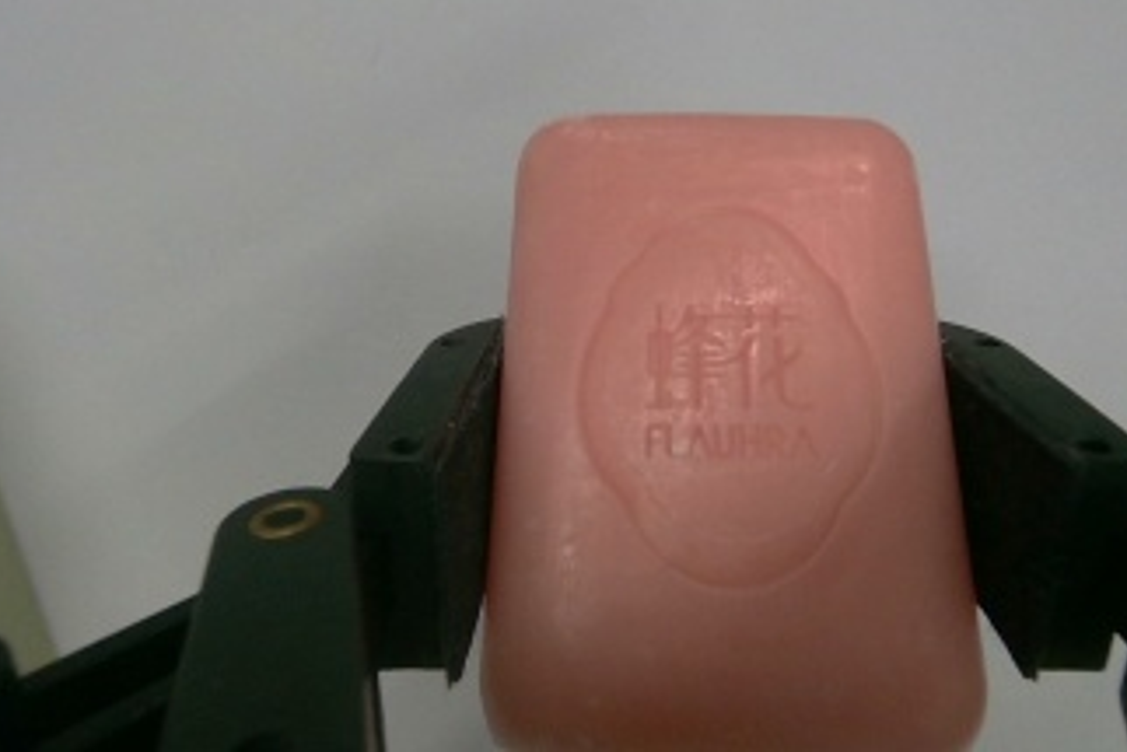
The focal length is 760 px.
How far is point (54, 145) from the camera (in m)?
0.182
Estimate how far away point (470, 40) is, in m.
0.200
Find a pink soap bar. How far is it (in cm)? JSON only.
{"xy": [729, 603], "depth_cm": 7.0}
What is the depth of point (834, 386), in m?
0.076
